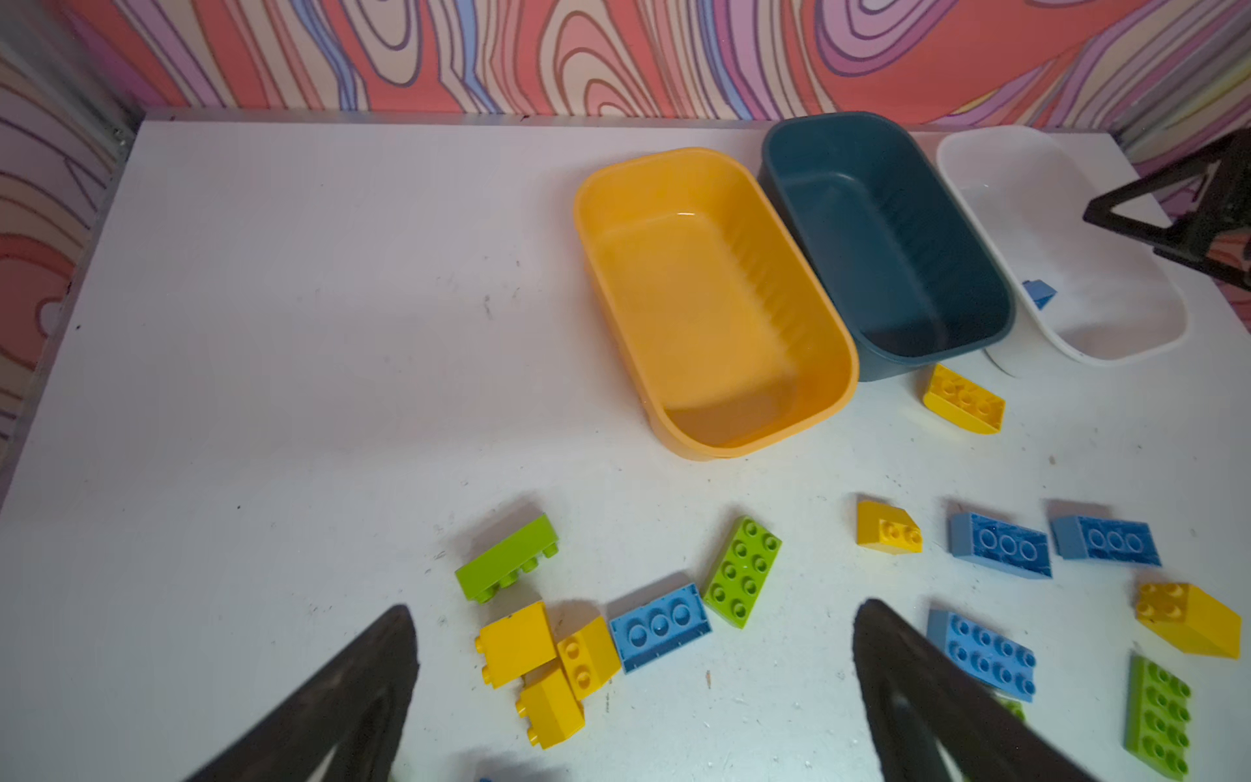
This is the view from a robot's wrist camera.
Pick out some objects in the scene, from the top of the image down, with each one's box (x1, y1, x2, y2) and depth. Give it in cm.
- dark teal plastic bin: [760, 113, 1015, 381]; 43.5 cm
- white plastic bin: [936, 126, 1188, 377]; 44.5 cm
- yellow plastic bin: [575, 149, 859, 459]; 38.8 cm
- yellow toy brick: [923, 365, 1006, 435]; 37.5 cm
- yellow toy brick: [857, 500, 923, 555]; 32.1 cm
- blue toy brick: [949, 512, 1052, 579]; 33.4 cm
- green toy brick: [455, 514, 558, 603]; 27.8 cm
- blue toy brick: [1052, 515, 1161, 566]; 34.4 cm
- green toy brick: [702, 516, 782, 629]; 30.1 cm
- blue toy brick: [610, 583, 712, 674]; 29.4 cm
- yellow toy brick: [475, 601, 556, 689]; 26.4 cm
- blue toy brick: [927, 609, 1036, 702]; 30.5 cm
- yellow toy brick: [557, 616, 622, 701]; 26.9 cm
- yellow toy brick: [516, 668, 585, 750]; 25.4 cm

